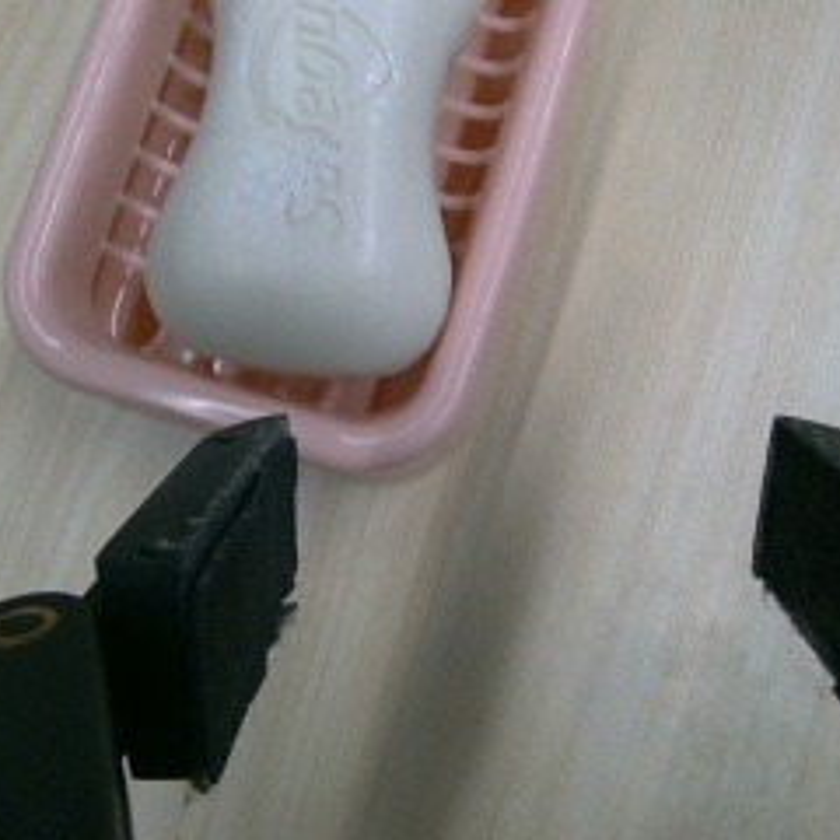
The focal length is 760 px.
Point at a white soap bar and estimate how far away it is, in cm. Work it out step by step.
Location: (299, 264)
Edges: (185, 167), (436, 191)
Size in the image = sqrt((436 - 185)^2 + (191 - 167)^2) = 252 px
Physical size: about 4.1 cm
Distance = focal length * physical size / size in the image = 760 * 4.1 / 252 = 12.4 cm
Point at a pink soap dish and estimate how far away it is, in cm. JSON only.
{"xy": [372, 425], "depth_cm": 12.9}
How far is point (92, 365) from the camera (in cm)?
13.0
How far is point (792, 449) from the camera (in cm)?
9.1
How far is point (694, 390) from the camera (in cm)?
16.3
